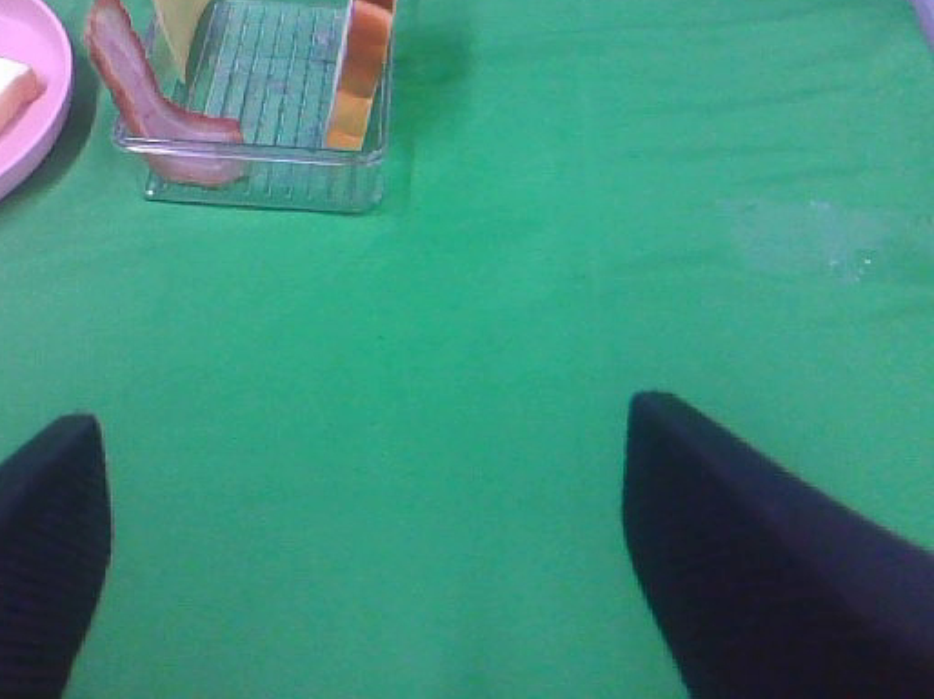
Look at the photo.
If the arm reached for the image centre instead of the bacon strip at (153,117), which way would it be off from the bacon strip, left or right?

right

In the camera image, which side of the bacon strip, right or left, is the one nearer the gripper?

right

